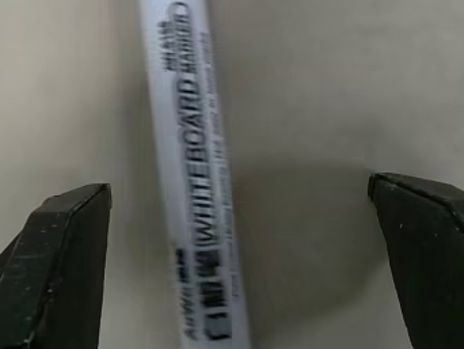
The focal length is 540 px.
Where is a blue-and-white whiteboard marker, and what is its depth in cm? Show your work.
Position in the image: (186, 151)
Opposite edges: (159, 179), (229, 170)
Apparent size = sqrt((229 - 159)^2 + (179 - 170)^2) = 71 px
Physical size ≈ 1.4 cm
Distance from the camera = focal length * physical size / apparent size = 540 * 1.4 / 71 = 10.6 cm
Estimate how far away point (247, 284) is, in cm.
10.9
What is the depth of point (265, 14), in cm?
11.2
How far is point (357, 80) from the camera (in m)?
0.11
